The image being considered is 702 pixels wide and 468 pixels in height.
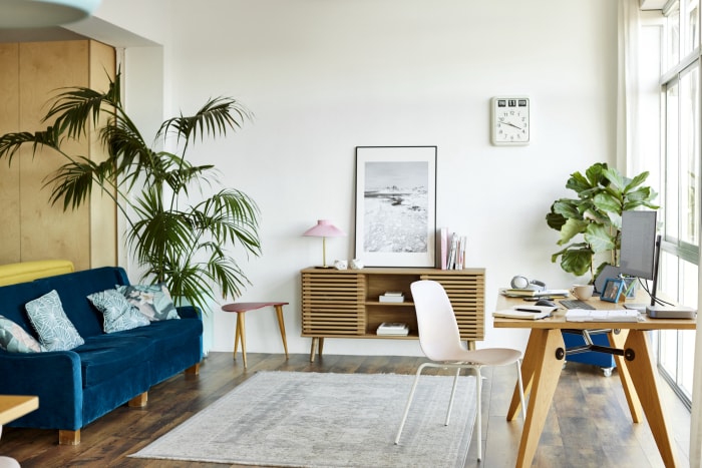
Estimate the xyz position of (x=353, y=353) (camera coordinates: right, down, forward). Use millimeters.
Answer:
(22, 1043, 7207)

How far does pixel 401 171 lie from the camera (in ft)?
23.2

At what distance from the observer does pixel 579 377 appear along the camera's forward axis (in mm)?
6145

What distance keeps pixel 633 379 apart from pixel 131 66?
509cm

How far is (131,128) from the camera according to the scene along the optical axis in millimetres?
6504

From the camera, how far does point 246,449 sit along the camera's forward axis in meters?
4.40

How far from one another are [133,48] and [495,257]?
3637 millimetres

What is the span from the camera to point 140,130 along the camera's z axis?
7312mm

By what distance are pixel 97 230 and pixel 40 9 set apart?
571 cm

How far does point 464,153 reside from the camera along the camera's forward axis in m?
7.00

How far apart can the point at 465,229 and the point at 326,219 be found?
3.97 feet

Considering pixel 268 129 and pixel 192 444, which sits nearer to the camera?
pixel 192 444

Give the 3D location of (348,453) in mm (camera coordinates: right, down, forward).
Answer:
(-13, 1146, 4305)

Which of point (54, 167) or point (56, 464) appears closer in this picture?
point (56, 464)

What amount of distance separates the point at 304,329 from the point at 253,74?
2.30m

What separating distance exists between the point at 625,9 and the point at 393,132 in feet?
6.88

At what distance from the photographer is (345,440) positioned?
179 inches

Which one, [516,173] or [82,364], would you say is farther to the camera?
[516,173]

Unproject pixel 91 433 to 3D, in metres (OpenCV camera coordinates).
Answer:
(-1.50, 1.15, 4.77)

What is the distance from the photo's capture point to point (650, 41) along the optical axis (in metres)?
6.57

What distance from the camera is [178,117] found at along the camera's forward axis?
7.45 m
